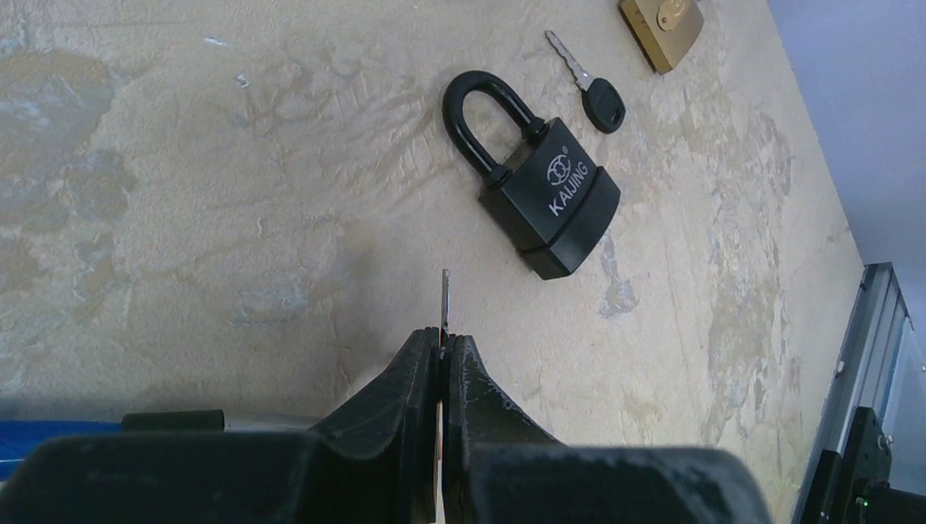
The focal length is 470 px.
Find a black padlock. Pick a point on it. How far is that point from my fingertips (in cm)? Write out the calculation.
Where the fingertips would meet: pixel (445, 342), depth ≈ 14.8 cm
Black padlock: pixel (550, 193), depth ≈ 19.2 cm
Ahead = object depth - fingertip depth = 19.2 - 14.8 = 4.4 cm
Right of the fingertips ≈ 4.1 cm
Down from the fingertips ≈ -5.3 cm
Distance = sqrt(ahead^2 + right^2 + down^2) = sqrt(4.4^2 + 4.1^2 + (-5.3)^2) = 8.0 cm
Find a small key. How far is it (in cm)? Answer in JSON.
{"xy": [606, 109], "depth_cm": 25.4}
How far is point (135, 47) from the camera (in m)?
0.135
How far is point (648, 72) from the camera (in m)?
0.291
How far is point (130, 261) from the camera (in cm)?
12.9
